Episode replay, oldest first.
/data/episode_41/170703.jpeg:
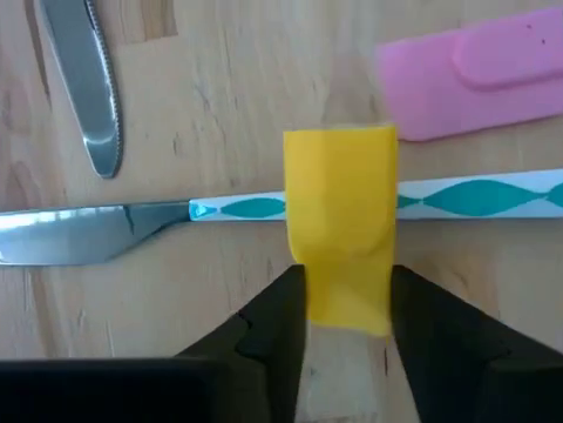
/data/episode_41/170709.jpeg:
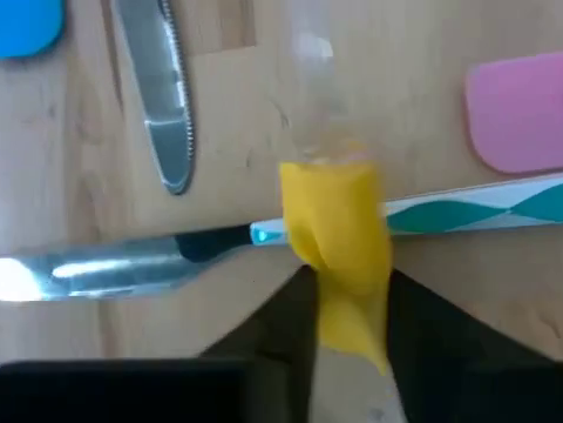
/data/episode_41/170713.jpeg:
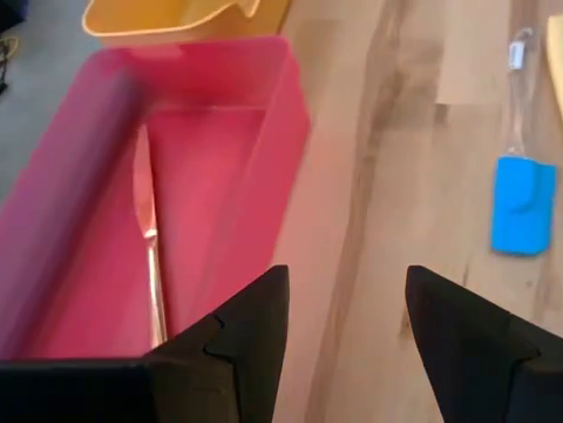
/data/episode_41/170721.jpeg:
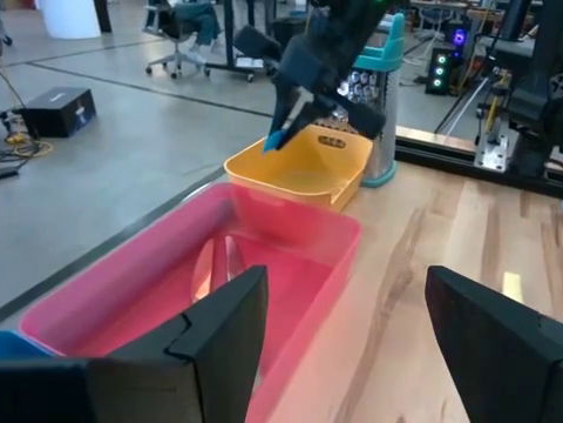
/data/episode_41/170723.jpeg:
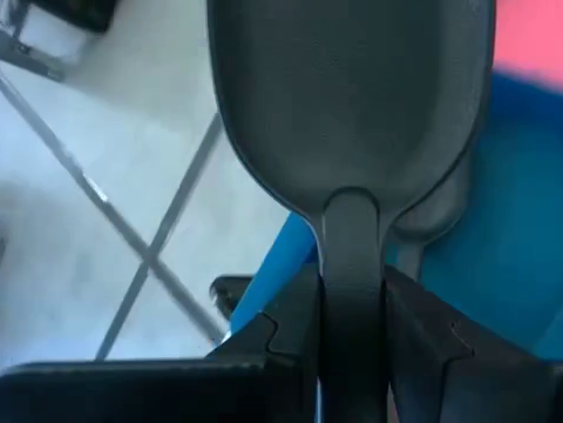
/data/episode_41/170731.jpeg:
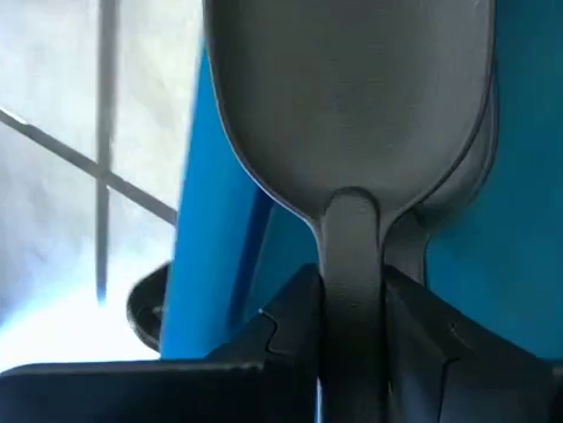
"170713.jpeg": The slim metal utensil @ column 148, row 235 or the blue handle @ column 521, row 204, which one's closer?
the blue handle
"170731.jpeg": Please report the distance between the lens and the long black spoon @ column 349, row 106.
~0.104 m
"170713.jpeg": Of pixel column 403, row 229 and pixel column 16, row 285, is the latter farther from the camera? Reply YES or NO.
YES
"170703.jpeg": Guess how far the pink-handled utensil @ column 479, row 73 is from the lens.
~0.108 m
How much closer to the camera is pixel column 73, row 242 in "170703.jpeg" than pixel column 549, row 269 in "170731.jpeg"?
0.028 m
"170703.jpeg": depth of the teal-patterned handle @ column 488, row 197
~0.107 m
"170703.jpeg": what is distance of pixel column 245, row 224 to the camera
~0.120 m
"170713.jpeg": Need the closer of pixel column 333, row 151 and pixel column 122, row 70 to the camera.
pixel column 333, row 151
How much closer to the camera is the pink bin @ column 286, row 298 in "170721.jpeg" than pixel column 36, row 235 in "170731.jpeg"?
1.711 m
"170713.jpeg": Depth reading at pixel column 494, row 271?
~0.204 m
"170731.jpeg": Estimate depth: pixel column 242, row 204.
~0.183 m
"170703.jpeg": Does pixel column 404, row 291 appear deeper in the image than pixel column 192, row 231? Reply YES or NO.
NO
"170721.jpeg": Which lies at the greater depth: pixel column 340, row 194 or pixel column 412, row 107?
pixel column 412, row 107
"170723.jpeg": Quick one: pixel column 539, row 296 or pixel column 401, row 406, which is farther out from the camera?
pixel column 539, row 296
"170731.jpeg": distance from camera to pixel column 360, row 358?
~0.087 m
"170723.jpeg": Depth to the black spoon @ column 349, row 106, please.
~0.105 m
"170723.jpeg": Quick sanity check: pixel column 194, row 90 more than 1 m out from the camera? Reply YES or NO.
YES
